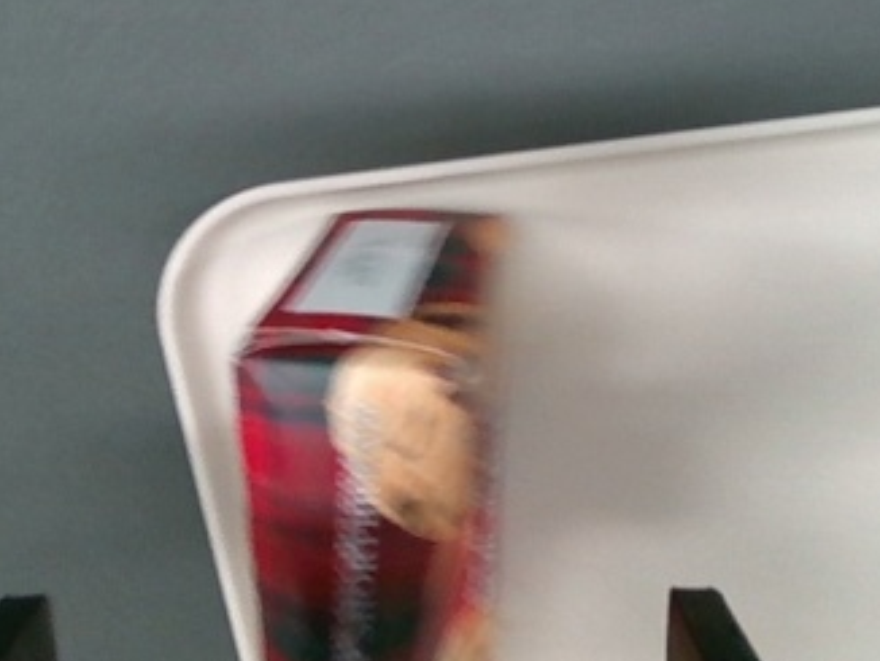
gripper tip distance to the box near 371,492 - 0.05m
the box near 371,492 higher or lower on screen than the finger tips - higher
